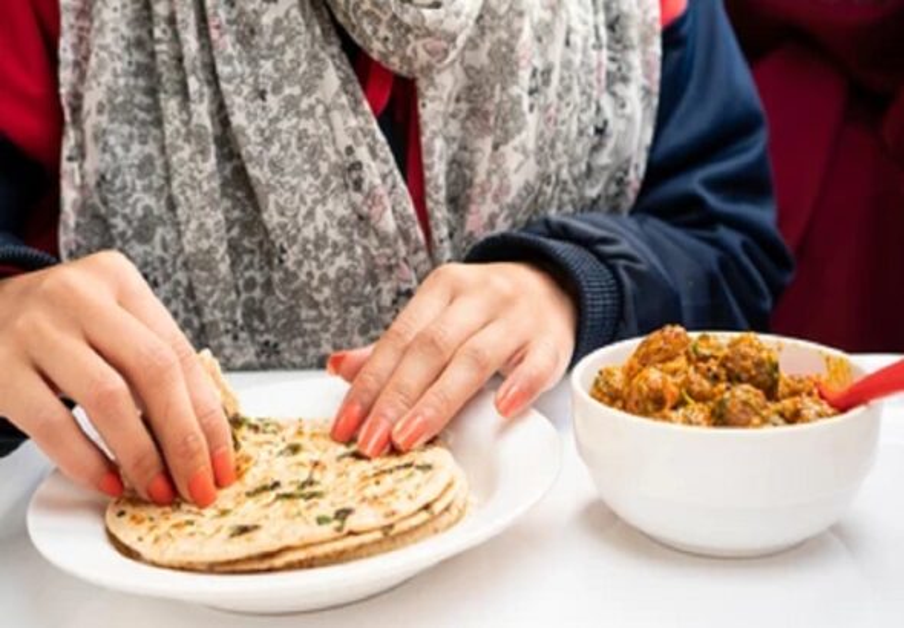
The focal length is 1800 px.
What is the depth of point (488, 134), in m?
1.236
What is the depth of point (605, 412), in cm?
81.2
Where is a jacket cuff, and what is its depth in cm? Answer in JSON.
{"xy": [572, 278], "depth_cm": 105.7}
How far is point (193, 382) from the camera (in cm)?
87.8
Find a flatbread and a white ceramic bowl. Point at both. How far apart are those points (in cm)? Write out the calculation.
Flatbread: at (294, 503), depth ≈ 83.0 cm
White ceramic bowl: at (725, 466), depth ≈ 78.1 cm
Offset across the image ≈ 19.2 cm
Depth offset = 83.0 − 78.1 = 4.9 cm
Total distance = √(offset across the image² + depth offset²) = √(19.2² + 4.9²) = 19.8 cm
